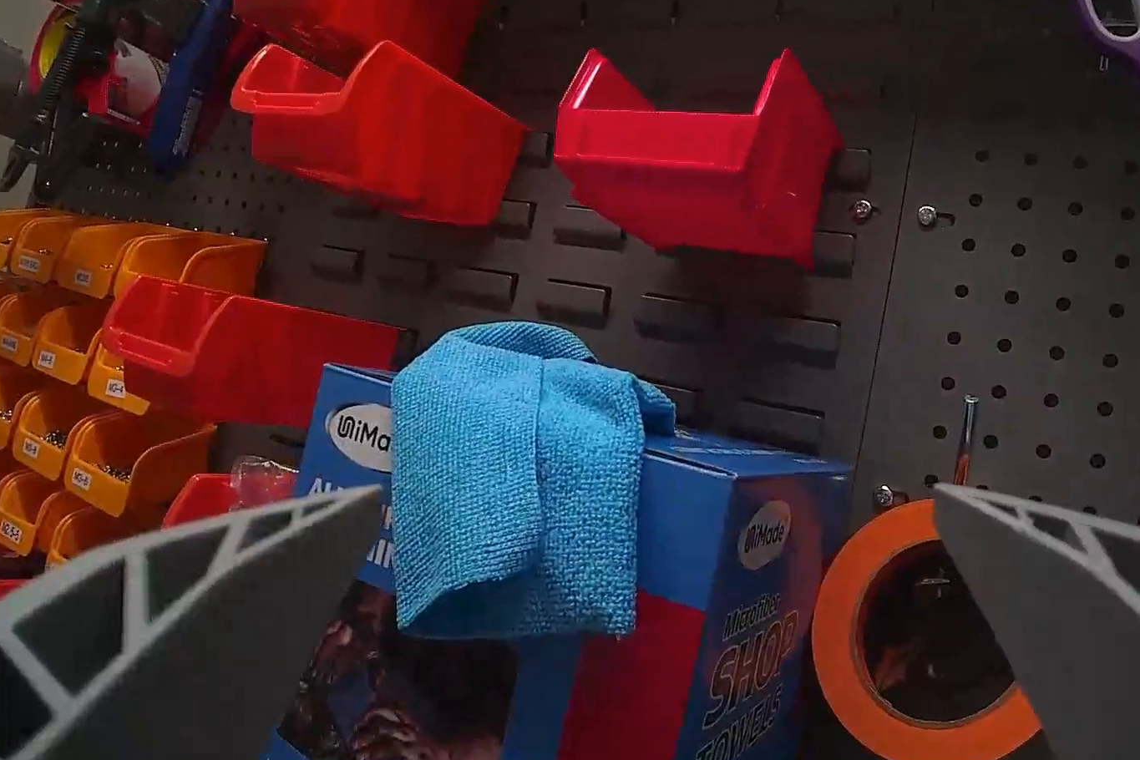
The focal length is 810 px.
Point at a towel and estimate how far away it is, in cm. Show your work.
Pixel: (514, 432)
Endpoints: (393, 480), (638, 480)
Size in pixels = 638 − 393 = 245 px
Physical size ≈ 7.8 cm
Depth = focal length × physical size ÷ size in pixels = 810 × 7.8 ÷ 245 = 25.8 cm
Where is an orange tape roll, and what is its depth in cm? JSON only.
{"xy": [893, 559], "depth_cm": 36.0}
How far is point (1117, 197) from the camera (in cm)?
39.8
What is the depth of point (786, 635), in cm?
32.7
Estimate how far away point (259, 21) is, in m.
0.52
